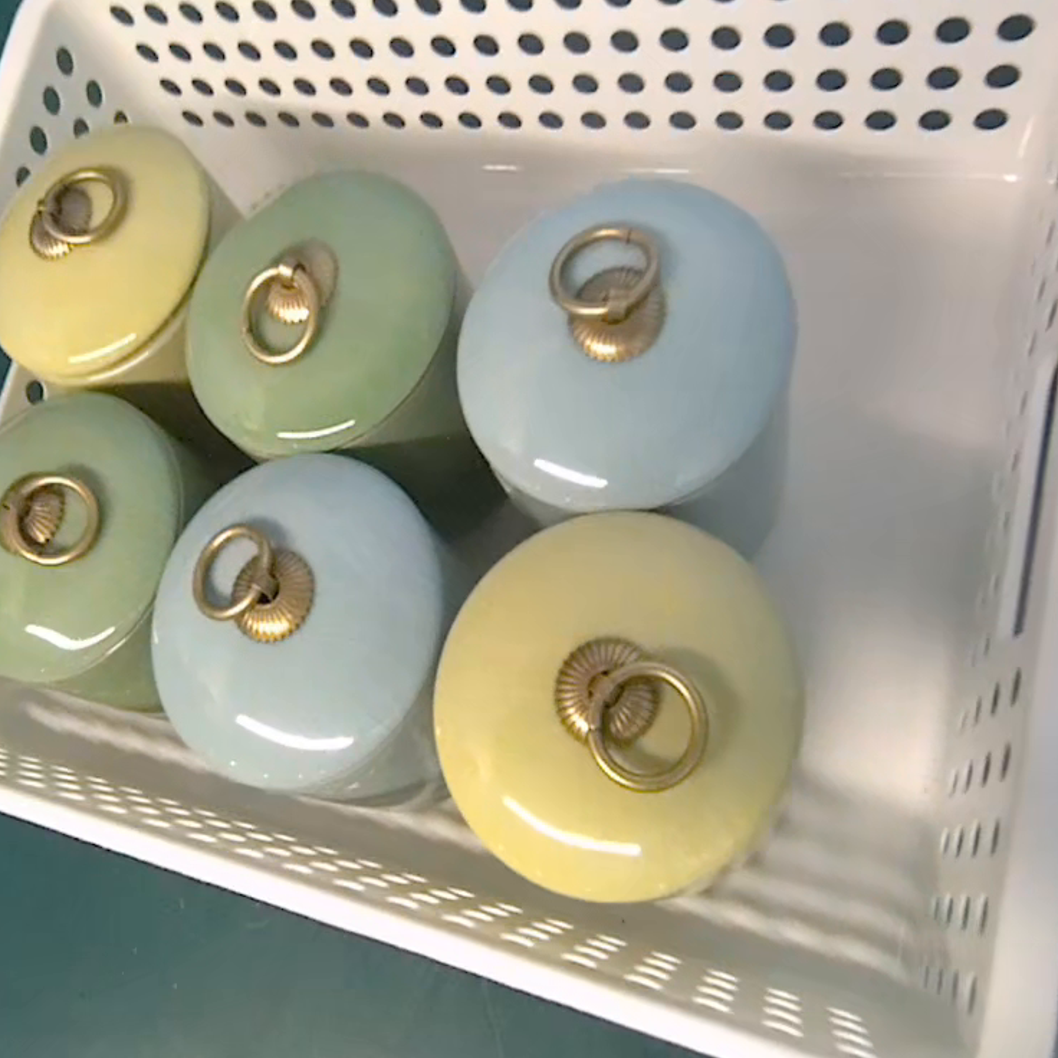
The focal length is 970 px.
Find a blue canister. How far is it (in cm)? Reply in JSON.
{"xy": [631, 332], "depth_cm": 22.2}
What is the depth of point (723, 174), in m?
0.328
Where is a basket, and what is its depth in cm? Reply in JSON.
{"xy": [910, 75], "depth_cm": 27.2}
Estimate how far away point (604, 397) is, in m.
0.225
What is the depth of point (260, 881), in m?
0.231
